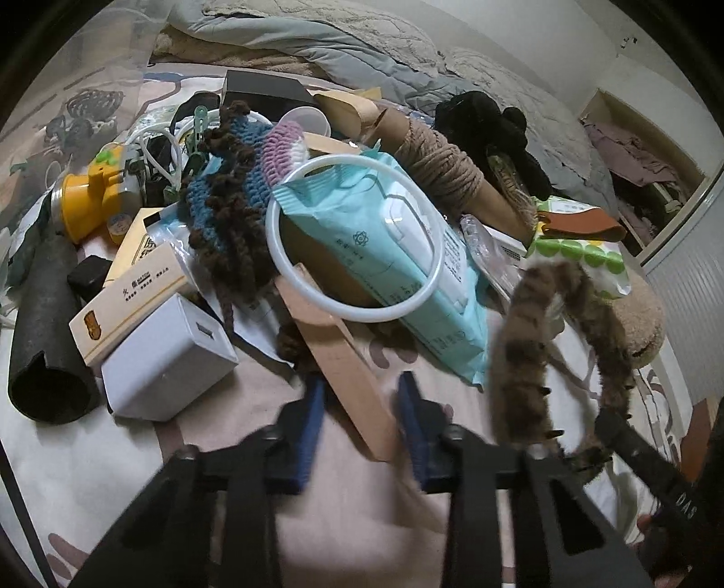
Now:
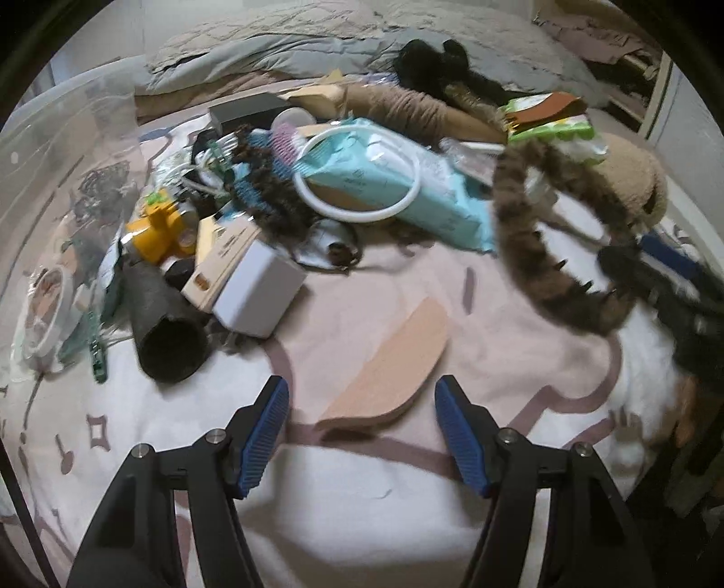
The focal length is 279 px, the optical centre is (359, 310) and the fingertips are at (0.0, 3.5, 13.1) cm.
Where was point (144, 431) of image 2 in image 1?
[16, 469]
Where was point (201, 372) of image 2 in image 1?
[82, 426]
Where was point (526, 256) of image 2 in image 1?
[521, 413]
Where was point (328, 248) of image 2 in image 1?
[280, 329]
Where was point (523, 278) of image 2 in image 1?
[505, 433]
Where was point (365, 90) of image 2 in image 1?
[406, 122]
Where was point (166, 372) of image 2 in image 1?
[41, 411]
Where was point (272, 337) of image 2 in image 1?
[173, 422]
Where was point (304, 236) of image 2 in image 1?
[252, 294]
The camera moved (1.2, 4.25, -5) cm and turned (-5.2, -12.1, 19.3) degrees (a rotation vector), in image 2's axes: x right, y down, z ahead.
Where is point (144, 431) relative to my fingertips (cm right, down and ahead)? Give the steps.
Same point in image 1: (16, 469)
Lens distortion: too large to triangulate
Depth by eye ≈ 11.5 cm
Right of the camera ≈ -12.6 cm
Down from the camera ≈ 7.1 cm
Offset = (right, down, depth) - fingertips = (-12.6, 7.1, 11.5) - (0.0, 3.5, 13.1) = (-12.6, 3.6, -1.6) cm
Between the fingers? no
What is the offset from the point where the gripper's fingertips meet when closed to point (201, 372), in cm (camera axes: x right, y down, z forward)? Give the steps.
Same point in image 1: (82, 426)
Lens distortion: too large to triangulate
Depth by eye ≈ 14.3 cm
Right of the camera ≈ -9.4 cm
Down from the camera ≈ 3.7 cm
Offset = (right, down, depth) - fingertips = (-9.4, 3.7, 14.3) - (0.0, 3.5, 13.1) = (-9.4, 0.2, 1.2) cm
Between the fingers? no
